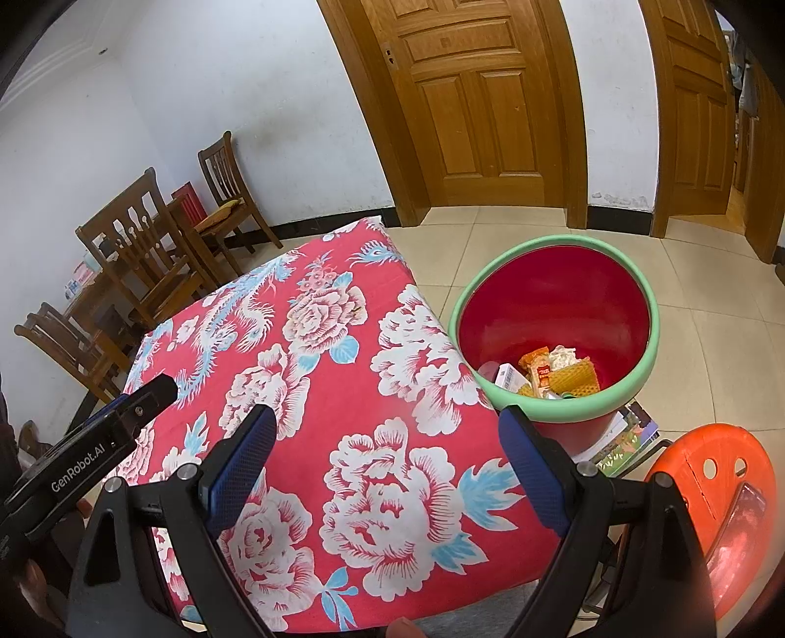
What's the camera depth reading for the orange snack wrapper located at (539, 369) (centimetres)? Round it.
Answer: 45 cm
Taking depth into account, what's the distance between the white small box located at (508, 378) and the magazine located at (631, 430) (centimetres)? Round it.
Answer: 25 cm
